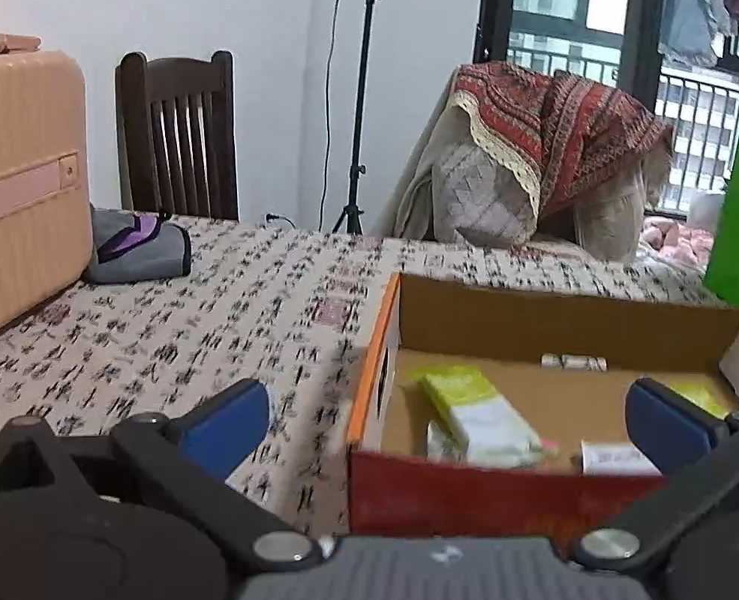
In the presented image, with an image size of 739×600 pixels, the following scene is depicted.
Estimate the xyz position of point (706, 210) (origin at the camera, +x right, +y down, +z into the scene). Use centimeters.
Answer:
(219.4, -55.8, 317.1)

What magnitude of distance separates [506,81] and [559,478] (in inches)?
44.90

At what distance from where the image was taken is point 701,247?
2968 mm

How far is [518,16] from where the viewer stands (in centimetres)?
191.0

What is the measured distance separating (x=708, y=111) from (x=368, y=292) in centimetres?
349.5

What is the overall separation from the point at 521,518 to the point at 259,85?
1.42 metres

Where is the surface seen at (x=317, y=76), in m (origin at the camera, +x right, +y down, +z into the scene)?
(-0.191, -0.751, 1.803)

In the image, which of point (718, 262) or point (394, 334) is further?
point (718, 262)

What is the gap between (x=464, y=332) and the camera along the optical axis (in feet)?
1.52

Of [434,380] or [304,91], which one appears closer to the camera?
[434,380]

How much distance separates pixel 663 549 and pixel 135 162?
0.93 meters

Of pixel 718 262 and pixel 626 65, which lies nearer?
pixel 718 262

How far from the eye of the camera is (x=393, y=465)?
250mm

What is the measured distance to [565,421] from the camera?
393 mm

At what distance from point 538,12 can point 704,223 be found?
209.8 centimetres

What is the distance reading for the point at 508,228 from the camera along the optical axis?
1.11 meters

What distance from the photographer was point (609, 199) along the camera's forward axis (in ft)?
3.92

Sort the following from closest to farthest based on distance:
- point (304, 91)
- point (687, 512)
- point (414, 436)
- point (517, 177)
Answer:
point (687, 512) → point (414, 436) → point (517, 177) → point (304, 91)

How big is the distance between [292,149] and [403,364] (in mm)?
1505

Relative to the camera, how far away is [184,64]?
3.124 feet

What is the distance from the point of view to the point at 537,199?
109.9cm

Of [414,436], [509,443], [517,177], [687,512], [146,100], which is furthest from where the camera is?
[517,177]

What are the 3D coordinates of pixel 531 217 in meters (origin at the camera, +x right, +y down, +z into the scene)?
(0.330, -0.168, 1.108)
